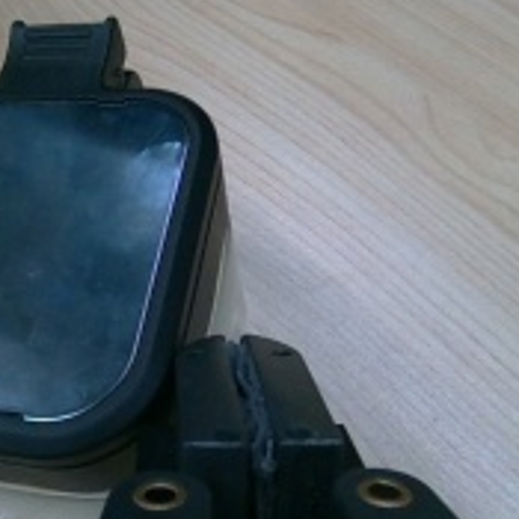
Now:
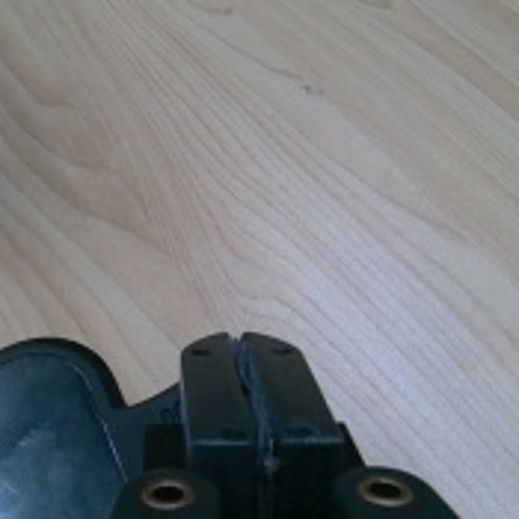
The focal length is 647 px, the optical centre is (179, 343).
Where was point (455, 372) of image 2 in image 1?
[339, 147]
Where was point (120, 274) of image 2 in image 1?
hidden
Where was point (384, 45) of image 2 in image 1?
out of view
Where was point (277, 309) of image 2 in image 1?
hidden
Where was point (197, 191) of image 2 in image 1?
hidden
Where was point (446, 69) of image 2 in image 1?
out of view
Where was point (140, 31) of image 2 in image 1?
out of view
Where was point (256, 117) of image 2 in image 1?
out of view
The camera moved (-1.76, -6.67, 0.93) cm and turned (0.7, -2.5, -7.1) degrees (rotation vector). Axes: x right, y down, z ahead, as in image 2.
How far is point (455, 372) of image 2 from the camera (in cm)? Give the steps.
In image 1: (339, 147)
Lens distortion: small
Without the rotation = (339, 147) rotated by (-0.7, 2.5, 7.1) degrees = (391, 176)
Disparity in y = 176 − 372 = -196 px
Pixels from centre = 176 − 343 = -167 px
Depth = (focal length × move down − pixels from centre × move ahead) / disparity = (647 × (-6.67) − (-167) × 0.93) / (-196) = (-4315.49 − (-155.31)) / (-196) = -4160.18 / (-196) = 21.2 cm
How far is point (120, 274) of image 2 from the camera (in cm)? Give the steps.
In image 1: hidden, so can't triangulate
Depth by eye ≈ 25.3 cm
